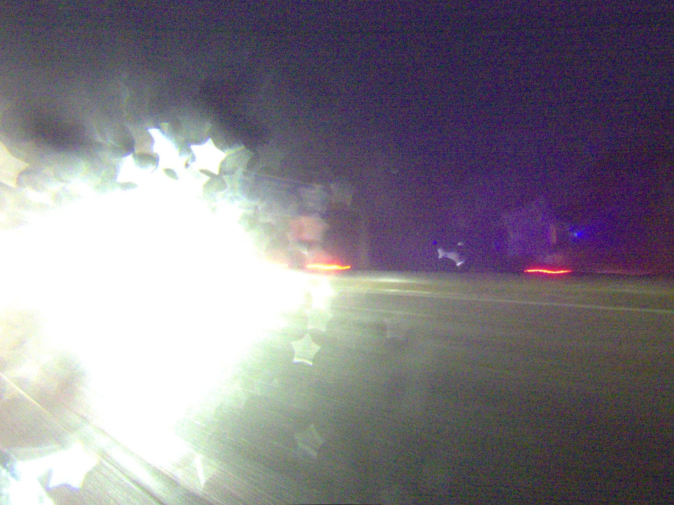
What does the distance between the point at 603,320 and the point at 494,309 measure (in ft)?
8.00

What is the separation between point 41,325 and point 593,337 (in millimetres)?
11308

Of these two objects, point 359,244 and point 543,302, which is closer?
point 543,302

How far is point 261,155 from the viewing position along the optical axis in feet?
7.93

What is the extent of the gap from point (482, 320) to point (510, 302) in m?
4.25

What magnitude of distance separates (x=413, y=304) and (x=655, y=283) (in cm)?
635

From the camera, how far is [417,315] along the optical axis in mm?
10045

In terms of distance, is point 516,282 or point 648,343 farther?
point 516,282

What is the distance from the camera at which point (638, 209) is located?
33.6 metres

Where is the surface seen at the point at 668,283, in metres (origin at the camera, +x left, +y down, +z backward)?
(-8.65, 0.77, -10.94)

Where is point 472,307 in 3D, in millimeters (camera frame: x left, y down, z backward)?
(-3604, 1428, -11119)

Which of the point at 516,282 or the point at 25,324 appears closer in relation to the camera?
the point at 25,324

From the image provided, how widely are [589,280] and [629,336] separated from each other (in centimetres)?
531

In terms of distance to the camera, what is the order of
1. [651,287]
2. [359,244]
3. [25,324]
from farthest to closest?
[359,244] > [651,287] > [25,324]

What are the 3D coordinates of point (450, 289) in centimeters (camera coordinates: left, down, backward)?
(-399, 127, -1478)

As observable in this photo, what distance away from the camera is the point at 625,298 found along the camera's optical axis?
11.4 meters

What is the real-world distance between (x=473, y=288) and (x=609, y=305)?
3.98 meters

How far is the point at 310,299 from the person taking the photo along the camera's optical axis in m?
14.0

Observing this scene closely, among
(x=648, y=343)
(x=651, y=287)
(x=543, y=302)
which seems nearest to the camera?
(x=648, y=343)

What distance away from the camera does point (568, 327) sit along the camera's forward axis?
830 centimetres

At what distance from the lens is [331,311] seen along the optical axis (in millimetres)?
11073

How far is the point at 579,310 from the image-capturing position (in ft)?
36.7

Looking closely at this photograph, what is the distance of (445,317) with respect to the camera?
9.58 m
